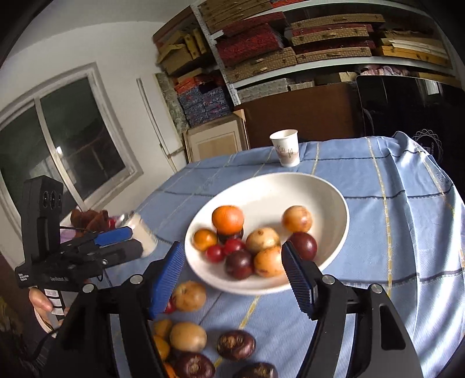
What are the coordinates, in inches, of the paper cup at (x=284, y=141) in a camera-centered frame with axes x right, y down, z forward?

4.8, -5.4, 15.8

